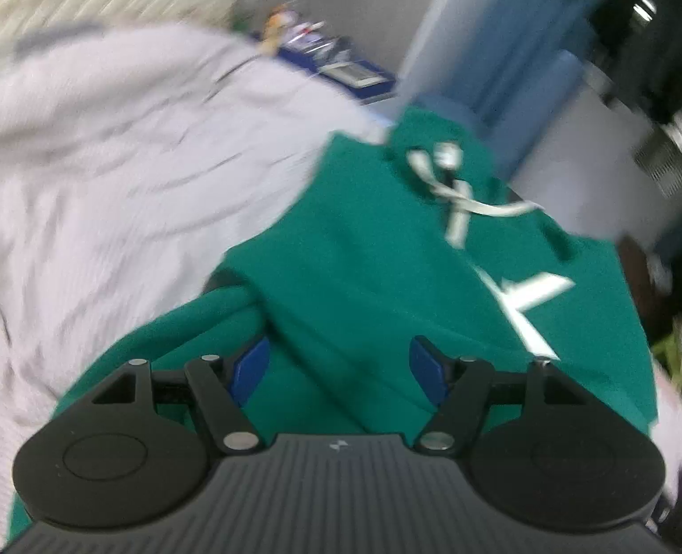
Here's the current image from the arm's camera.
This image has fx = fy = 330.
Tell me the distance from the viewpoint to the cluttered blue table at pixel (336,61). No need to be exact.
Estimated at 898 millimeters.
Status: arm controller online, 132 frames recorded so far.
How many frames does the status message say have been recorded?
132 frames
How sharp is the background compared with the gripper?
The background is blurrier.
How far away from the viewer does the pale bed cover at pixel (119,172) sit? No need to be exact.
The camera is 281 millimeters from the pale bed cover at pixel (119,172).
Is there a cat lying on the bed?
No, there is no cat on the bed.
Please tell me the depth of the point at (203,85) as seen from the camera. No need to be exact.
Close to 380 millimeters.
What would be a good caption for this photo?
A black gripper faces a green garment with white ties spread out beside pale, rumpled bedding.
